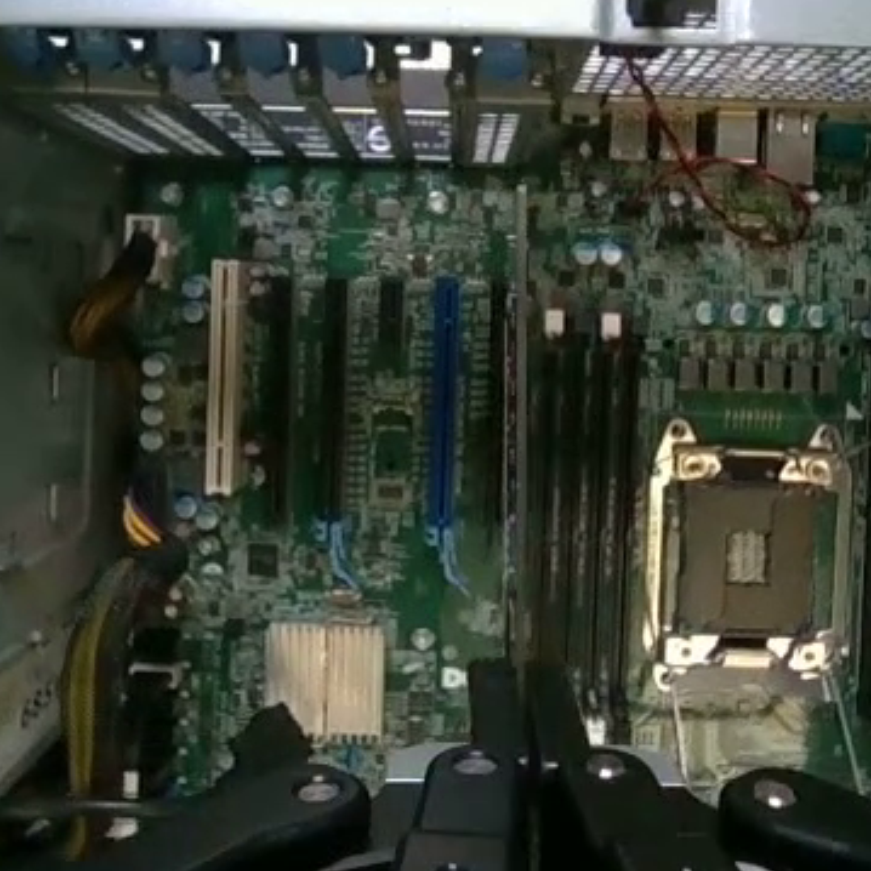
Q: Starting your eye at the ram in the image and moving it to the processor socket, does your gaze move left or right?
A: Right
Q: If the photo were rotated 180 degrees, would the ram be to the right or left of the processor socket?
A: Right
